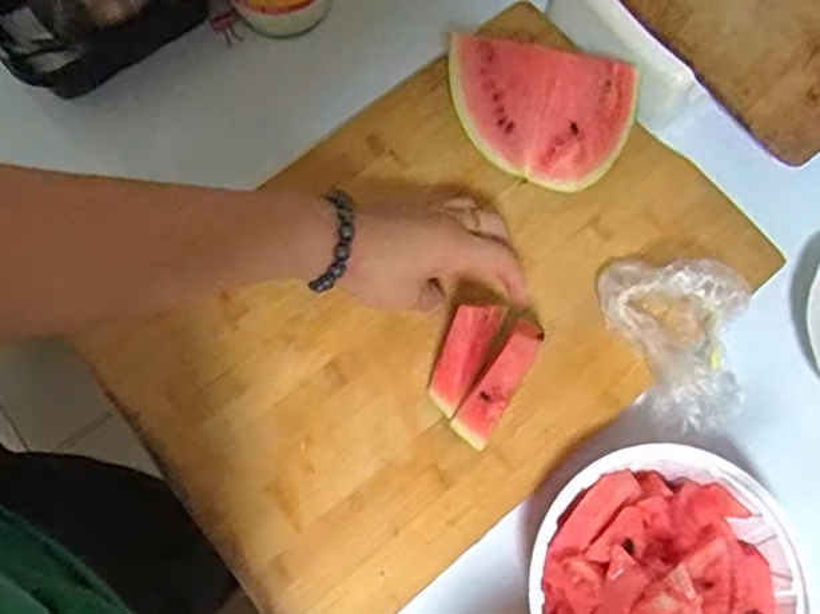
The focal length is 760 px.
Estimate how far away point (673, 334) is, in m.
0.51
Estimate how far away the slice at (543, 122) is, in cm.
54.2
